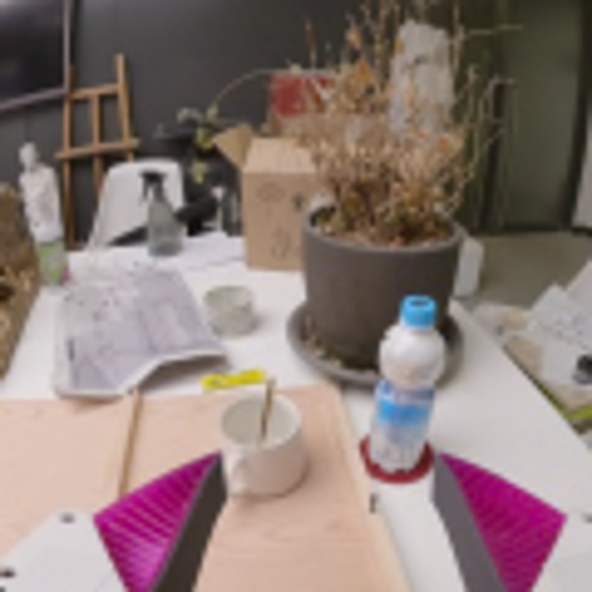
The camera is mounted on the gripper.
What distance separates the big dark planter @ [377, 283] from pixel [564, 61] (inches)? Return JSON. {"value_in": 144.5}
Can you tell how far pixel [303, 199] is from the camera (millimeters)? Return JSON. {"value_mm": 845}
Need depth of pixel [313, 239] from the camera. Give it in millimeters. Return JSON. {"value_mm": 544}
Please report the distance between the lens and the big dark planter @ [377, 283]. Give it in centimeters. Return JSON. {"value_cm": 51.3}
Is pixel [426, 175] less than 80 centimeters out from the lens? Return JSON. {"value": true}
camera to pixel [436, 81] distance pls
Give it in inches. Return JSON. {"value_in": 76.0}
